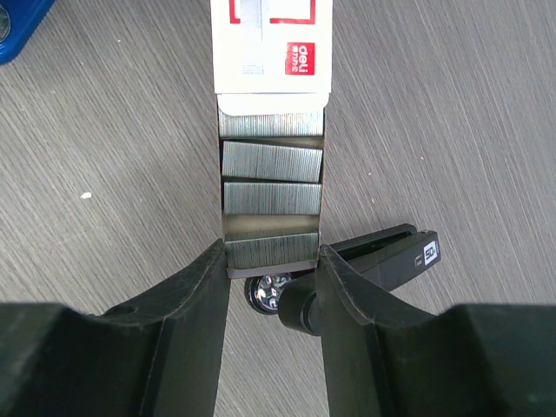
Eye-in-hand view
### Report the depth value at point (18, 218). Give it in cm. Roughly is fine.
19 centimeters.

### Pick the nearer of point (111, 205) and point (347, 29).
Point (111, 205).

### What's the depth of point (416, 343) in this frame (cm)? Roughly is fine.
4 centimeters.

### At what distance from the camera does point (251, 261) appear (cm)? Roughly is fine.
13 centimeters.

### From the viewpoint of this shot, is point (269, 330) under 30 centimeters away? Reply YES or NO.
YES.

